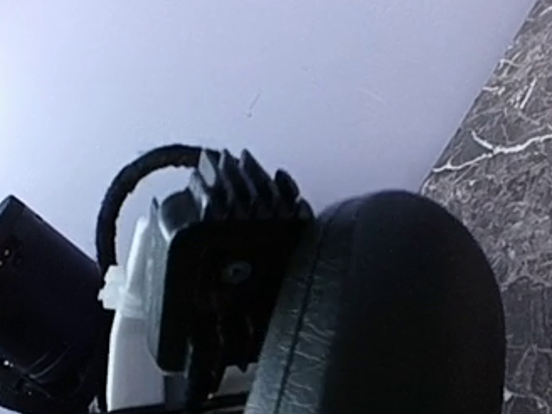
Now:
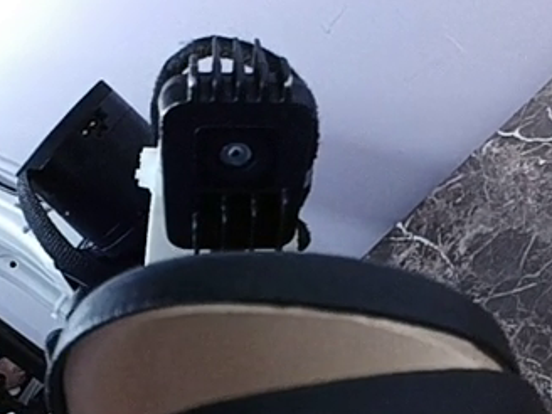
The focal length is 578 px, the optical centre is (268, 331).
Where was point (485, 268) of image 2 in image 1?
hidden
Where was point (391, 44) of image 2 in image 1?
[311, 112]
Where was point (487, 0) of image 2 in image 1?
[394, 47]
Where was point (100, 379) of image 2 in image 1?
moved
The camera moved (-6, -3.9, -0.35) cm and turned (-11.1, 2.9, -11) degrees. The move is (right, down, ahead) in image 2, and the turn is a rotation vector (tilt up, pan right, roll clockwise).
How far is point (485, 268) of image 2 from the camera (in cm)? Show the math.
In image 1: hidden, so can't triangulate
Estimated depth ≈ 47.0 cm
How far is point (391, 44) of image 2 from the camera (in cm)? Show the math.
In image 1: (311, 112)
Lens distortion: too large to triangulate
Estimated depth ≈ 59.5 cm
